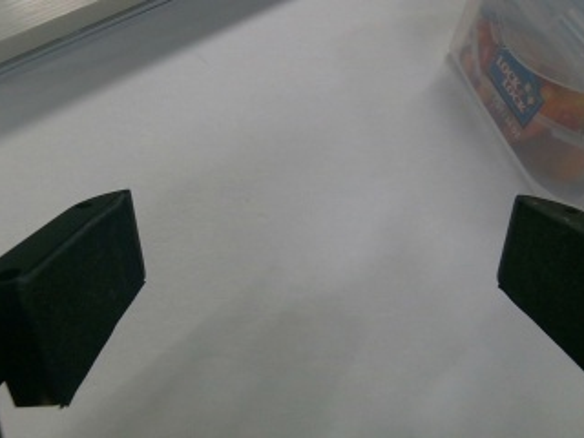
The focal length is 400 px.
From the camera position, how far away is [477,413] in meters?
0.119

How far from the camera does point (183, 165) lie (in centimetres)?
16.5

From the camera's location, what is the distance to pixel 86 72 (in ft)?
0.633

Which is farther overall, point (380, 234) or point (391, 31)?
point (391, 31)

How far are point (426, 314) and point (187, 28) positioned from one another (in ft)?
0.616

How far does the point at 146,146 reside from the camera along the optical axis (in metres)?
0.170

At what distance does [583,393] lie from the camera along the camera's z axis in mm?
123

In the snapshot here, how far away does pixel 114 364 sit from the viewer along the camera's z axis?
123mm

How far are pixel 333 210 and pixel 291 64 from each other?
89mm

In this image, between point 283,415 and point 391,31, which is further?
point 391,31

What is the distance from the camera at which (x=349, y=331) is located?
0.431ft

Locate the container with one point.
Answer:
(564, 90)

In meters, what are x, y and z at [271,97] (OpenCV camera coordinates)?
(-0.010, -0.058, 0.188)

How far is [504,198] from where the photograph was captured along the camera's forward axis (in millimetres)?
162

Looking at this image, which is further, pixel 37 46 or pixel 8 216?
pixel 37 46

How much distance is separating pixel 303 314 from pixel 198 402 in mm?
42

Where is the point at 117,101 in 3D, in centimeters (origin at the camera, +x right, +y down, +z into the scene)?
(-8.1, -5.5, 18.3)

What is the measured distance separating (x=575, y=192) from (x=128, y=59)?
21.4 cm
